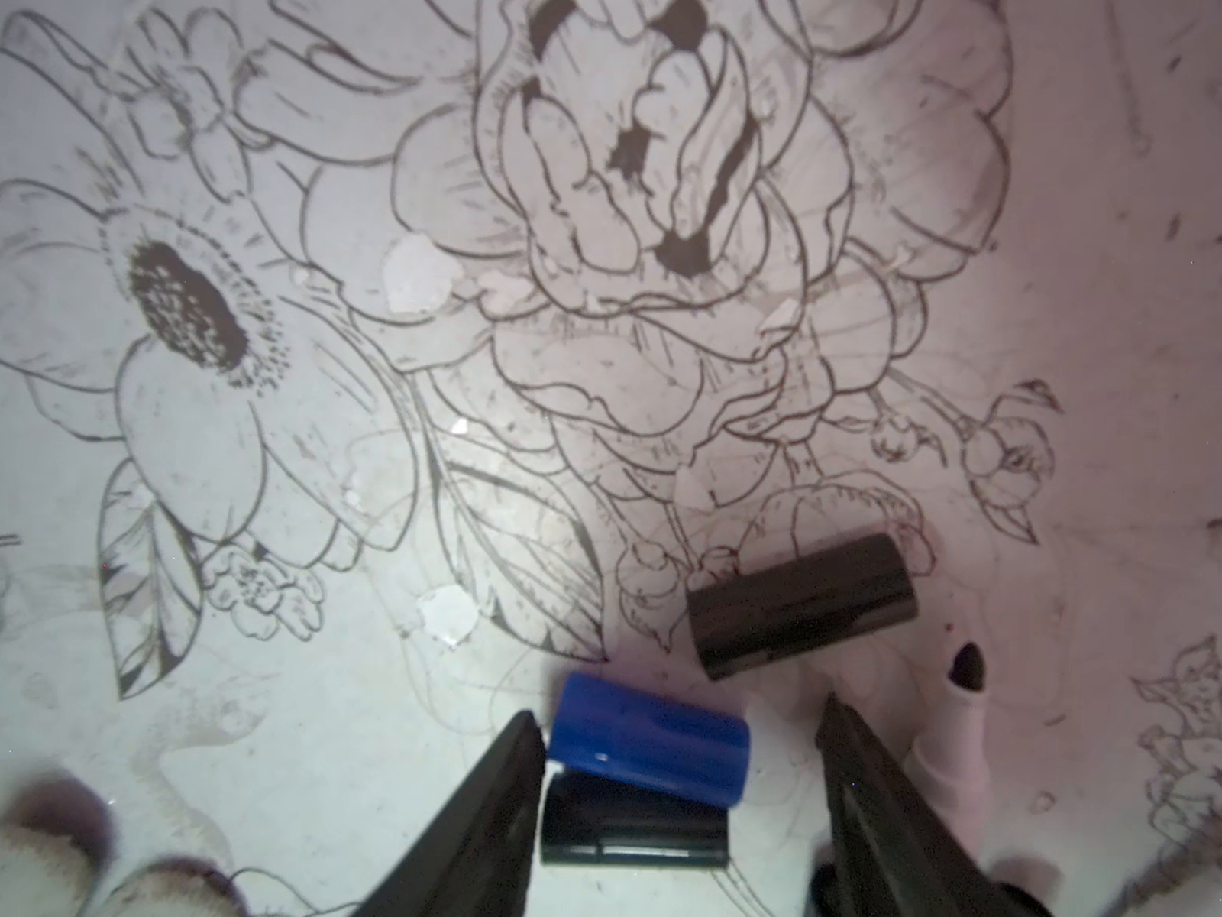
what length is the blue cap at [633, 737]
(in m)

0.034

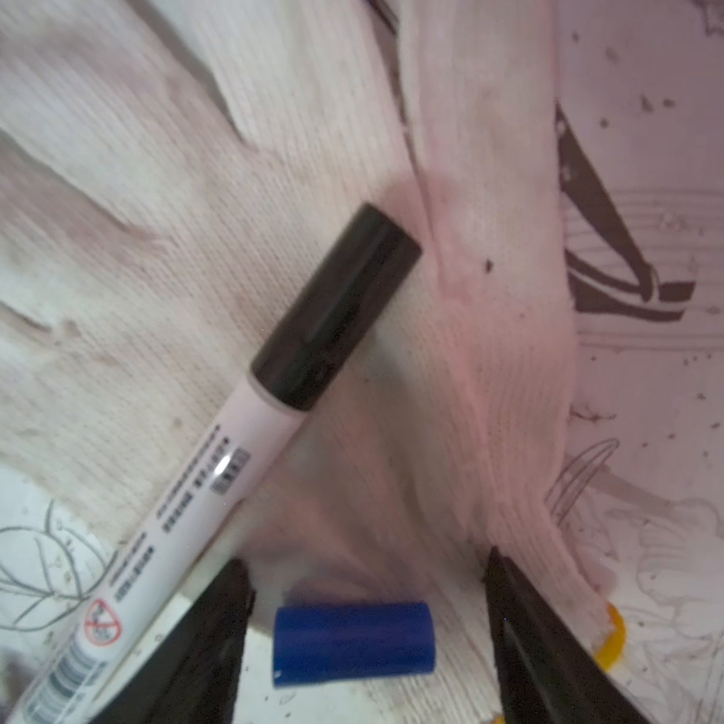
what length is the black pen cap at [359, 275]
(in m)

0.035

